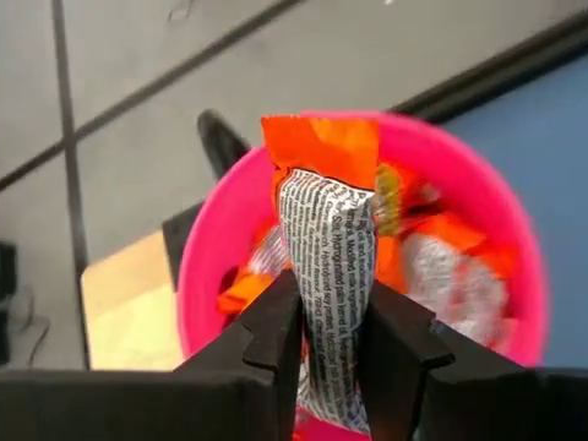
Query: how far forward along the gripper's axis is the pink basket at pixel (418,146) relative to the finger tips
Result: 0.070 meters more.
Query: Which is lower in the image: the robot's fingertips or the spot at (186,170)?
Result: The robot's fingertips are lower in the image.
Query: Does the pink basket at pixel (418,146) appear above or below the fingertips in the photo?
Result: The pink basket at pixel (418,146) appears above the fingertips in the photo.
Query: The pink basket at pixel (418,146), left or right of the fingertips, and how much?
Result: Should be 0.046 meters right.
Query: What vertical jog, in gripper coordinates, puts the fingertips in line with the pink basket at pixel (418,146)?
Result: Move 0.029 meters up.
